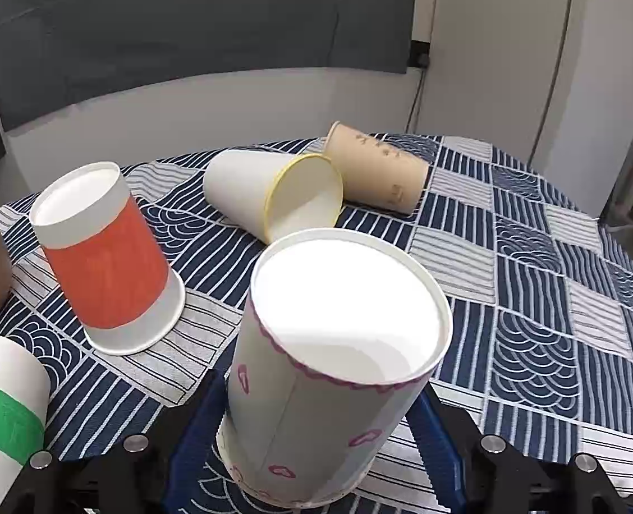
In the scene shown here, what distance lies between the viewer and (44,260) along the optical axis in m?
0.23

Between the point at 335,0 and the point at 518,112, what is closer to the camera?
the point at 518,112

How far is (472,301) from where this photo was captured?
0.23m

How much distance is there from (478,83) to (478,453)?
93.9 cm

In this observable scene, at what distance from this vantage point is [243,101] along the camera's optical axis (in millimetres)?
840

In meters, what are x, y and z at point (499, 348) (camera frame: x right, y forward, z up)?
(0.120, 0.198, -0.057)

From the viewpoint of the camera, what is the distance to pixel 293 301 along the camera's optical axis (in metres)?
0.08

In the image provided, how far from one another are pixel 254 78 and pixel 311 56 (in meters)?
0.16

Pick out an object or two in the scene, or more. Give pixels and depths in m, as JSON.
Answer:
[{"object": "tan paper cup", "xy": [378, 168], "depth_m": 0.271}, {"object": "orange-banded cup", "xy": [105, 260], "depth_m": 0.142}, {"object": "yellow-rimmed cup", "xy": [274, 192], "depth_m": 0.202}, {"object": "fridge", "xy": [537, 63], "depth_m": 0.557}, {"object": "blue patterned tablecloth", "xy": [566, 316], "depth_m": 0.223}]

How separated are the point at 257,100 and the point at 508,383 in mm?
878

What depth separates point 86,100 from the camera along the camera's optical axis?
2.185ft

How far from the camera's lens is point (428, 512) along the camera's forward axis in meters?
0.12

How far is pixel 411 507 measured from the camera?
0.404ft

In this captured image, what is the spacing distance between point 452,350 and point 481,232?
15.0cm

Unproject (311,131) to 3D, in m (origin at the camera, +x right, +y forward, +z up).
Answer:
(-0.013, 0.966, 0.367)

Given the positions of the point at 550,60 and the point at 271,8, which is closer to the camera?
the point at 550,60

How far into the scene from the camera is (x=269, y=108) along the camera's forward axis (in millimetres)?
876

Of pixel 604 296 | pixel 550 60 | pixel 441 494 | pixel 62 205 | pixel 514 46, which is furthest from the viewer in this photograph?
pixel 514 46
